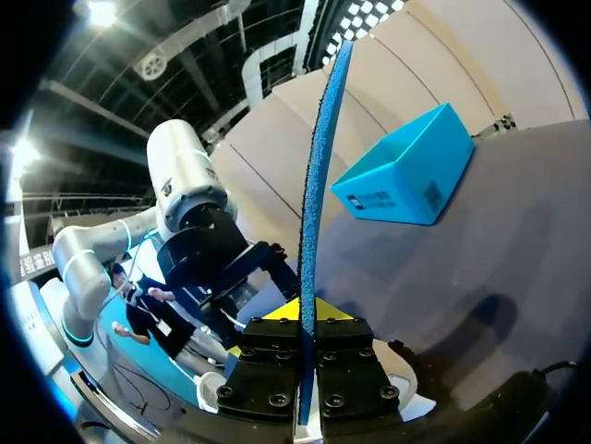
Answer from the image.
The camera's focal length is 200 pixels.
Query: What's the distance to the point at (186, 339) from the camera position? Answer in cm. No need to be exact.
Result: 104cm
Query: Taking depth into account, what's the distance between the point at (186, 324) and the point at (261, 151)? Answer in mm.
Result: 1649mm
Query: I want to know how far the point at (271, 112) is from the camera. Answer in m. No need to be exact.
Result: 1.61m
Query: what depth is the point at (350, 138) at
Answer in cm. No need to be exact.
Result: 176cm
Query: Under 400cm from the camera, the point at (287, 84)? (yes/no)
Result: yes
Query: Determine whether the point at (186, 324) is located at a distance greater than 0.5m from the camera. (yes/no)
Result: yes
